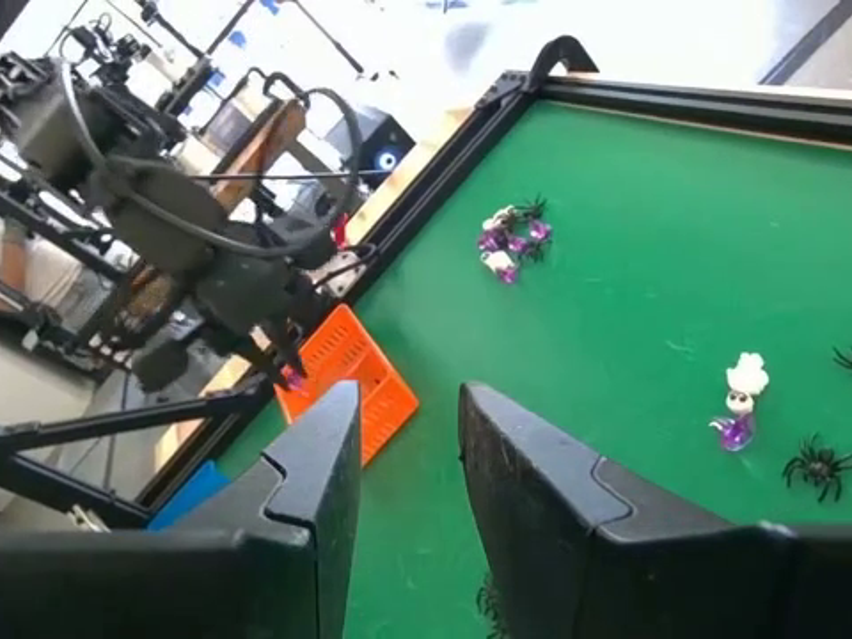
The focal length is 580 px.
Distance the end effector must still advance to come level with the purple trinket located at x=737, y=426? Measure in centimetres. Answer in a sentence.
Measured along the approach axis, the fingertips are short of the purple trinket located at x=737, y=426 by 17.7 cm.
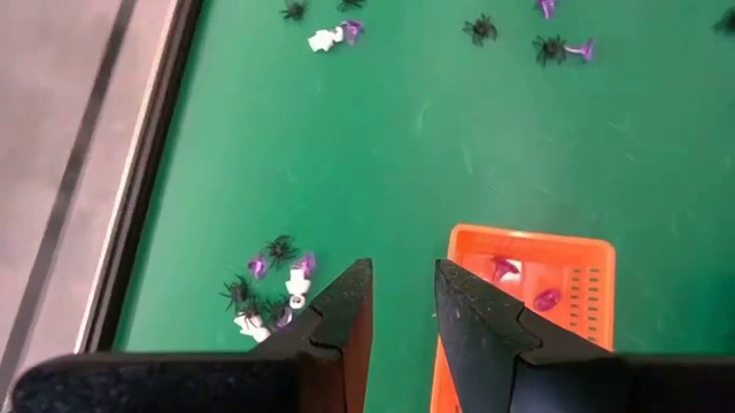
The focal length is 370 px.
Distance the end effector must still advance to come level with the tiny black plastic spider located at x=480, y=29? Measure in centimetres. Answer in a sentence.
Measured along the approach axis, the fingertips are short of the tiny black plastic spider located at x=480, y=29 by 31.0 cm.
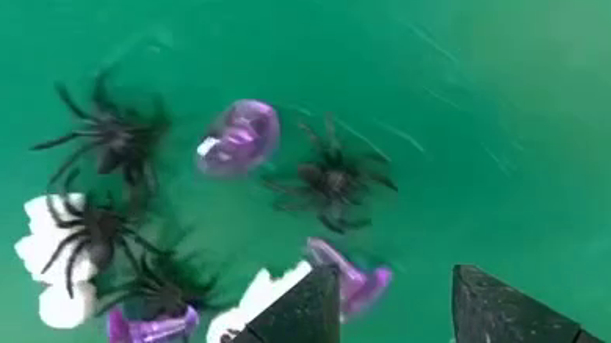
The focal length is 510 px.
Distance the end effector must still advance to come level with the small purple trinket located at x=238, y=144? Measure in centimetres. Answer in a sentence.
Measured along the approach axis, the fingertips are short of the small purple trinket located at x=238, y=144 by 3.2 cm.
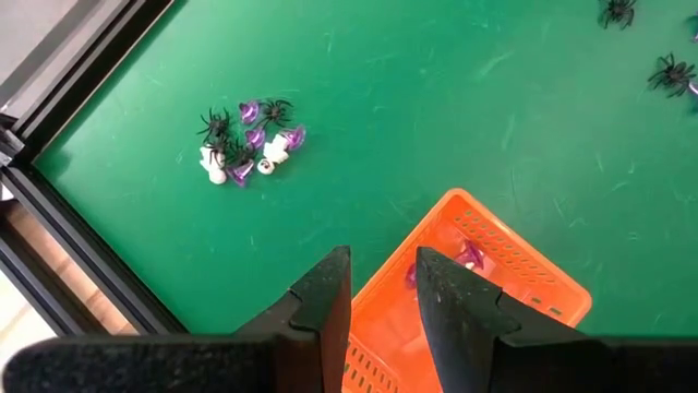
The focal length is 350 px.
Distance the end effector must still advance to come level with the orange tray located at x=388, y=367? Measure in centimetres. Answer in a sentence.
Measured along the approach axis, the fingertips are short of the orange tray located at x=388, y=367 by 12.1 cm.
